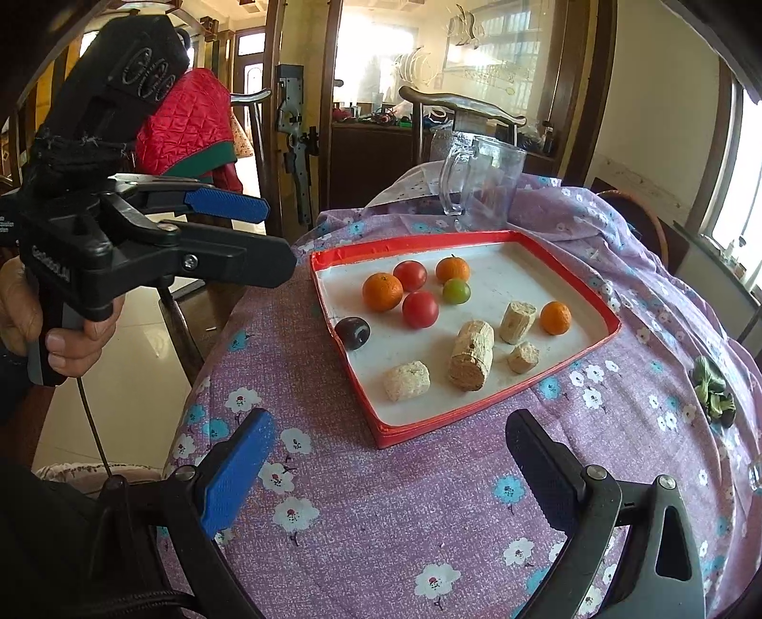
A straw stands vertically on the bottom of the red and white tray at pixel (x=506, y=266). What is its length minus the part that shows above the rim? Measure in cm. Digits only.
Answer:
3
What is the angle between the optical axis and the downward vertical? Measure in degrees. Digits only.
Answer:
49
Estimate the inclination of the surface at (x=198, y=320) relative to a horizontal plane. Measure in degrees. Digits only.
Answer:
0
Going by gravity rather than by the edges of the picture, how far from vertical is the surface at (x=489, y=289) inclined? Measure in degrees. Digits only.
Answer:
88
